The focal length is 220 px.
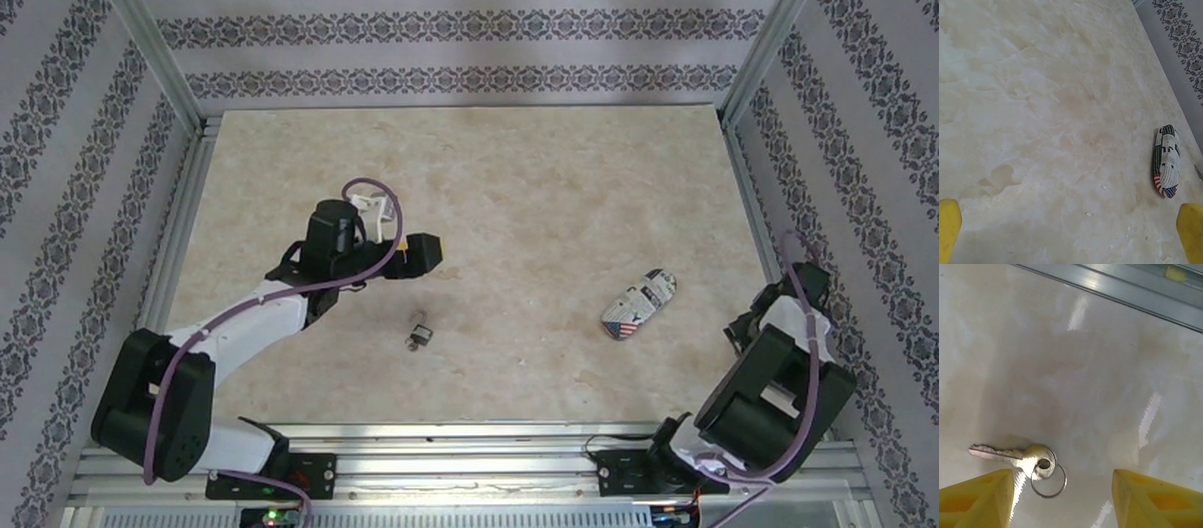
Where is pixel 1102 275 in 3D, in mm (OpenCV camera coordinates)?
(14, -53, 96)

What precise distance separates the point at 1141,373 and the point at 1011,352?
0.196 feet

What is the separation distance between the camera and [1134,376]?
0.100 meters

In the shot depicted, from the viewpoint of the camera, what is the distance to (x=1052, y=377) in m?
0.100

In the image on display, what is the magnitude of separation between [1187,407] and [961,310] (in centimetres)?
11.2

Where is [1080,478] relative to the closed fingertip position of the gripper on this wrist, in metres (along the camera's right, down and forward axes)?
(0.008, 0.005, 0.016)

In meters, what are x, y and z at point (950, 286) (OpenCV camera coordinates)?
(-0.053, -0.048, 0.092)

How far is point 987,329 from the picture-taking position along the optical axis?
9.6cm

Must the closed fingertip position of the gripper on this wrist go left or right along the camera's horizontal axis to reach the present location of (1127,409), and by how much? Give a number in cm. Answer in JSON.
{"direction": "right", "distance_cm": 3.0}

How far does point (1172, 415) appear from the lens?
0.338 feet

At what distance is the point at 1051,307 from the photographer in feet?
0.309

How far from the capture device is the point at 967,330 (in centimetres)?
9.6

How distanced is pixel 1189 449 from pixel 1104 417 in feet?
0.145

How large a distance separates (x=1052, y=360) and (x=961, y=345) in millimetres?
43

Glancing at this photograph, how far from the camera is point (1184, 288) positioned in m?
0.100

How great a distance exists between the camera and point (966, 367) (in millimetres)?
99

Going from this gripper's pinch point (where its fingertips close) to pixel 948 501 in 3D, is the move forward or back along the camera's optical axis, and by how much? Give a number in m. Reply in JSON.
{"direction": "back", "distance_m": 0.026}

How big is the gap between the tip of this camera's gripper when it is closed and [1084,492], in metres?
0.024

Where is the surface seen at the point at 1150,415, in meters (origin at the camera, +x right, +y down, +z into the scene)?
(0.037, 0.009, 0.103)

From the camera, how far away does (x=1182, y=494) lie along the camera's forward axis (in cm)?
7.0

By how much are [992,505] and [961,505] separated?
1.3cm

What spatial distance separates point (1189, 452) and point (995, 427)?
0.095 meters
